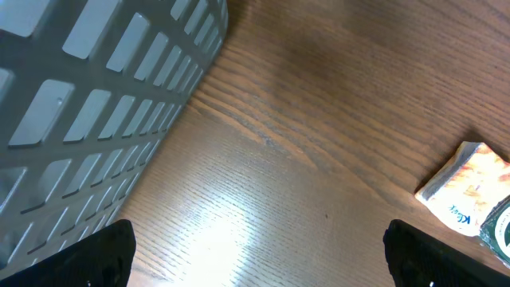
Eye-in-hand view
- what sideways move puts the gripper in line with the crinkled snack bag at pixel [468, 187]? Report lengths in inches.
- For the crinkled snack bag at pixel [468, 187]: 7.6 inches right.
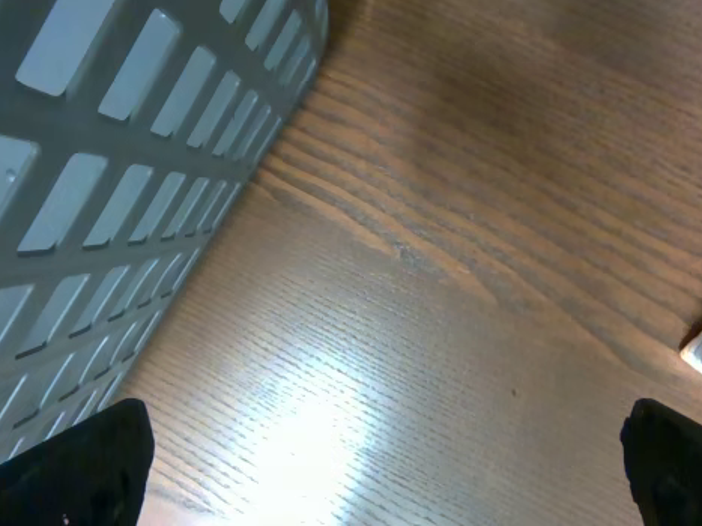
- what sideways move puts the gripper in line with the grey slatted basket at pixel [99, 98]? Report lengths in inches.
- For the grey slatted basket at pixel [99, 98]: 2.6 inches left.
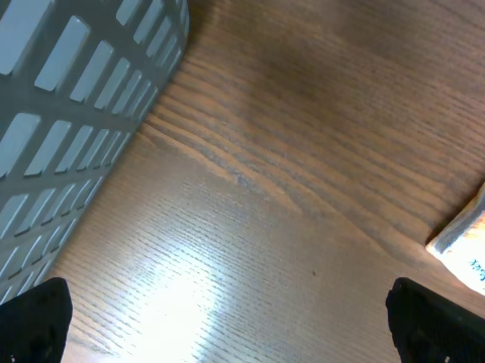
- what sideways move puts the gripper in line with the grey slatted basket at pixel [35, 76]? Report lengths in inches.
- For the grey slatted basket at pixel [35, 76]: 2.6 inches left.
